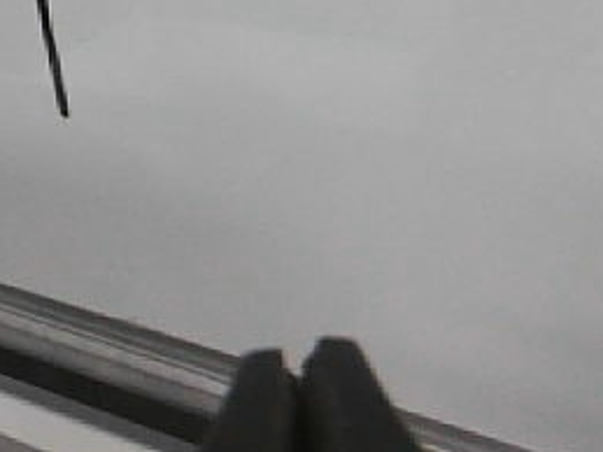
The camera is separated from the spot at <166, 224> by 11 inches.
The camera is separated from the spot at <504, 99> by 8 inches.
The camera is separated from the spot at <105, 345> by 12 inches.
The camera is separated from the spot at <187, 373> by 11 inches.
